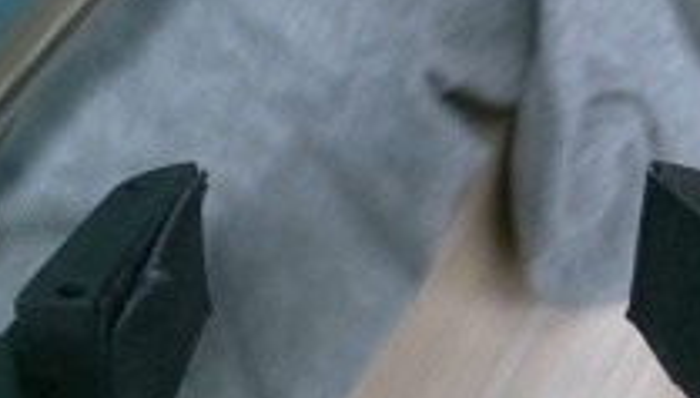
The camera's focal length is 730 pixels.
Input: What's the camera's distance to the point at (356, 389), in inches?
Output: 6.1 inches
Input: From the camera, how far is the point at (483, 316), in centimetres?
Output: 16.1 centimetres
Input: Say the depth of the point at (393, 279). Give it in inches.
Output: 5.6 inches
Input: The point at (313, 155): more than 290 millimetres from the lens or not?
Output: No
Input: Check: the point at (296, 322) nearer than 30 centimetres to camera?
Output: Yes
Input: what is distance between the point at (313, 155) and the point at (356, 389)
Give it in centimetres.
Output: 5.0 centimetres
